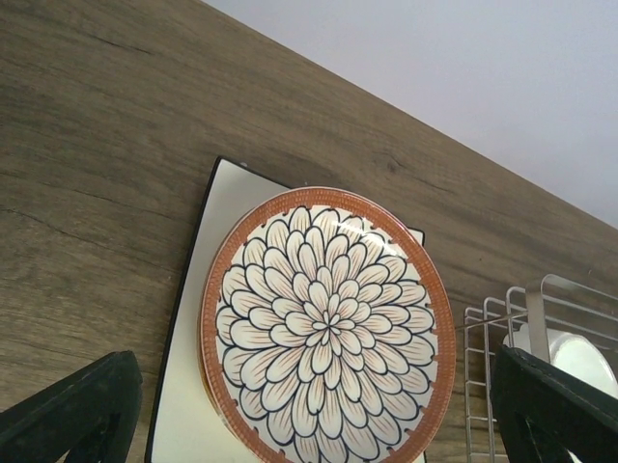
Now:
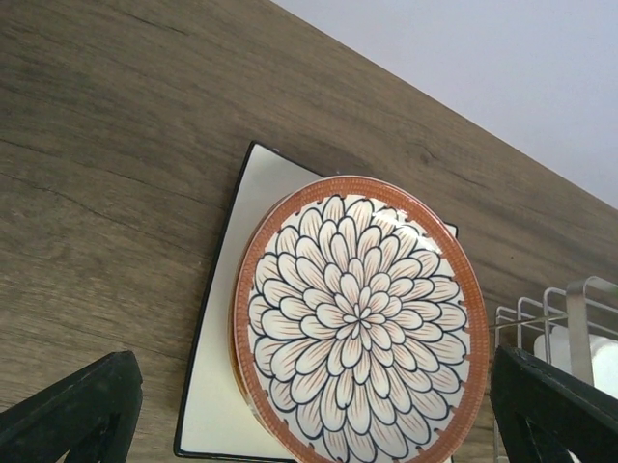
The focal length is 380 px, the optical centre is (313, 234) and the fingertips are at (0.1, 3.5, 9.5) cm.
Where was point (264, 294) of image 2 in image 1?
[232, 306]
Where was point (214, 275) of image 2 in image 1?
[184, 289]
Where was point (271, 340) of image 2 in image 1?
[241, 349]
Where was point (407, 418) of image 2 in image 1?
[379, 420]
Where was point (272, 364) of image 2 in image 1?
[242, 373]
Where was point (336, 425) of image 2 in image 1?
[308, 431]
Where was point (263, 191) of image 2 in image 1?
[228, 205]
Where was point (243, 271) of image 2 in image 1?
[209, 284]
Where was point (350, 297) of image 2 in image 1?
[318, 305]
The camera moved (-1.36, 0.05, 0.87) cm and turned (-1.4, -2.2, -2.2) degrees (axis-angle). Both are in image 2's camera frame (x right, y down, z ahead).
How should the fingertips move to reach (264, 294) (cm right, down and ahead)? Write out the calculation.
Match in image 1: (232, 306)
Lens distortion: small
With the camera's turn undone = (232, 306) rotated by (1.4, 2.2, 2.2) degrees = (245, 293)
Disparity in x = 245 - 264 = -19 px
Pixels from centre = 245 - 313 = -68 px
Depth = (focal length · move right - pixels from centre · move ahead) / disparity = (380 · (-1.36) - (-68) · 0.87) / (-19) = (-516.8 - (-59.16)) / (-19) = -457.64 / (-19) = 24.1 cm
Right of the camera = (x - centre x) · depth / focal length = (264 - 313) · 24.1 / 380 = -3.1 cm
Down from the camera = (y - centre y) · depth / focal length = (294 - 234) · 24.1 / 380 = 3.8 cm
Offset = (right, down, depth) - fingertips = (-3.1, 3.8, 24.1) - (0.1, 3.5, 9.5) = (-3.2, 0.3, 14.6) cm
Is that point where the fingertips would close? no
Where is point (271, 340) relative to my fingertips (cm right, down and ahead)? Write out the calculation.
Match in image 1: (241, 349)
Lens distortion: small
With the camera's turn undone = (241, 349) rotated by (1.4, 2.2, 2.2) degrees = (252, 336)
Disparity in x = 252 - 271 = -19 px
Pixels from centre = 252 - 313 = -61 px
Depth = (focal length · move right - pixels from centre · move ahead) / disparity = (380 · (-1.36) - (-61) · 0.87) / (-19) = (-516.8 - (-53.07)) / (-19) = -463.73 / (-19) = 24.4 cm
Right of the camera = (x - centre x) · depth / focal length = (271 - 313) · 24.4 / 380 = -2.7 cm
Down from the camera = (y - centre y) · depth / focal length = (340 - 234) · 24.4 / 380 = 6.8 cm
Offset = (right, down, depth) - fingertips = (-2.7, 6.8, 24.4) - (0.1, 3.5, 9.5) = (-2.8, 3.3, 14.9) cm
Is that point where the fingertips would close? no
